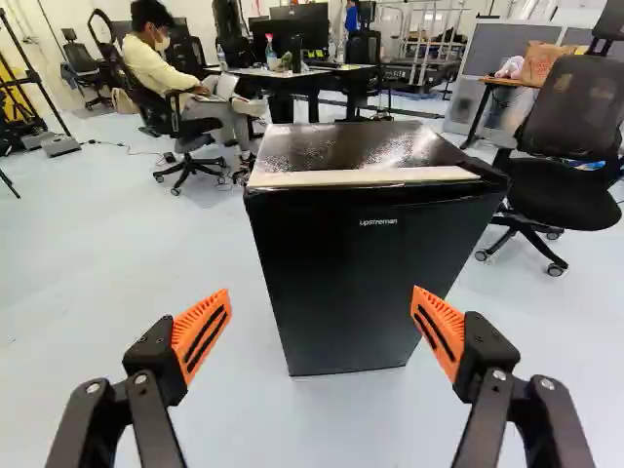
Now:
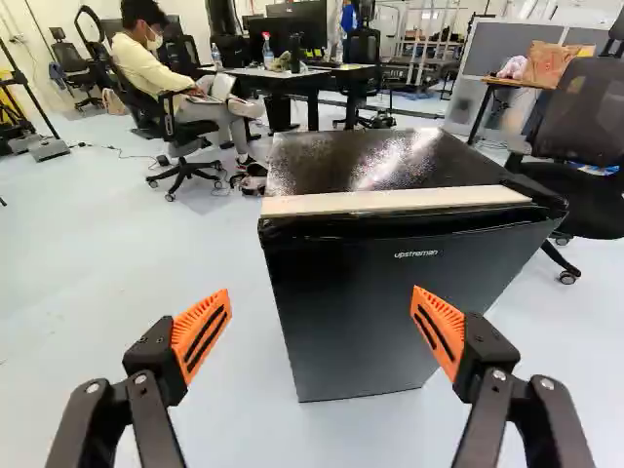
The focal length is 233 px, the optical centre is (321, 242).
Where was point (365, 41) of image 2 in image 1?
[365, 42]
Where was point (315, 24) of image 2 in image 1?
[317, 26]
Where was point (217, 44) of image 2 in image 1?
[222, 45]
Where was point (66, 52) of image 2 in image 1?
[78, 52]
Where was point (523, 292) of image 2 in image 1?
[510, 282]
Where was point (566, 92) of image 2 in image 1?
[553, 89]
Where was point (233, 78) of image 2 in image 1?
[237, 78]
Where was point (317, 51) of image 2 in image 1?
[318, 51]
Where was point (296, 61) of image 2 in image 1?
[298, 62]
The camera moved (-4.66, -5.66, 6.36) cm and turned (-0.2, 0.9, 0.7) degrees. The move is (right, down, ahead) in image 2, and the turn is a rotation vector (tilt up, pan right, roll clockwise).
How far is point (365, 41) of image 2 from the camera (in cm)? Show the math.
In image 1: (365, 42)
Lens distortion: small
Without the rotation = (365, 42) rotated by (0.2, -0.9, -0.7) degrees = (359, 41)
Shift in x = 359 - 365 = -6 px, too small to triangulate
Estimated depth ≈ 218.5 cm
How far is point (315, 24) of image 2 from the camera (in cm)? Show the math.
In image 1: (317, 26)
Lens distortion: small
Without the rotation = (317, 26) rotated by (0.2, -0.9, -0.7) degrees = (311, 24)
Shift in x = 311 - 315 = -4 px, too small to triangulate
Estimated depth ≈ 177.5 cm
